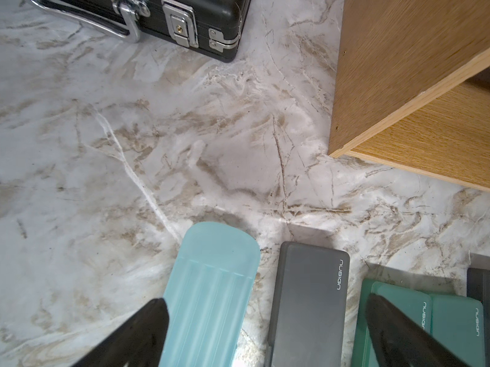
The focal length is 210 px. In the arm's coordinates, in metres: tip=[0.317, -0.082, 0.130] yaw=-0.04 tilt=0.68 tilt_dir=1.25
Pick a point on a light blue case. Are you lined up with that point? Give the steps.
Light blue case: pixel (208, 291)
Where the gripper would land, going straight down: (243, 268)
Error right in the image ~ -0.031 m
Error up in the image ~ -0.017 m
Image right, in the arm's axes = (cos(yaw), sin(yaw)) = (cos(-0.04), sin(-0.04)) = (0.999, -0.040)
Image up, in the arm's axes = (-sin(yaw), cos(yaw)) = (0.040, 0.999)
Move = error right * image right + error up * image up = -0.031 * (0.999, -0.040) + (-0.017) * (0.040, 0.999) = (-0.032, -0.016) m
New position = tip + move = (0.317, -0.082) + (-0.032, -0.016) = (0.285, -0.098) m
Distance to move = sqrt((-0.032)**2 + (-0.016)**2) = 0.036 m
Lined up (within 0.02 m)? 0.036 >= 0.02, so no
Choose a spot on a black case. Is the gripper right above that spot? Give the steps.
Black case: pixel (218, 18)
Where the gripper would land, going straight down: (243, 268)
Error right in the image ~ -0.031 m
Error up in the image ~ 0.209 m
Image right, in the arm's axes = (cos(yaw), sin(yaw)) = (cos(-0.04), sin(-0.04)) = (0.999, -0.040)
Image up, in the arm's axes = (-sin(yaw), cos(yaw)) = (0.040, 0.999)
Move = error right * image right + error up * image up = -0.031 * (0.999, -0.040) + 0.209 * (0.040, 0.999) = (-0.023, 0.210) m
New position = tip + move = (0.317, -0.082) + (-0.023, 0.210) = (0.294, 0.128) m
Distance to move = sqrt((-0.023)**2 + 0.210**2) = 0.211 m
Lined up (within 0.02 m)? 0.211 >= 0.02, so no
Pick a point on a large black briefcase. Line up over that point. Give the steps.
Large black briefcase: pixel (201, 24)
Where the gripper would land, going straight down: (243, 268)
Error right in the image ~ -0.047 m
Error up in the image ~ 0.212 m
Image right, in the arm's axes = (cos(yaw), sin(yaw)) = (cos(-0.04), sin(-0.04)) = (0.999, -0.040)
Image up, in the arm's axes = (-sin(yaw), cos(yaw)) = (0.040, 0.999)
Move = error right * image right + error up * image up = -0.047 * (0.999, -0.040) + 0.212 * (0.040, 0.999) = (-0.038, 0.214) m
New position = tip + move = (0.317, -0.082) + (-0.038, 0.214) = (0.279, 0.132) m
Distance to move = sqrt((-0.038)**2 + 0.214**2) = 0.217 m
Lined up already (within 0.02 m)? 0.217 >= 0.02, so no
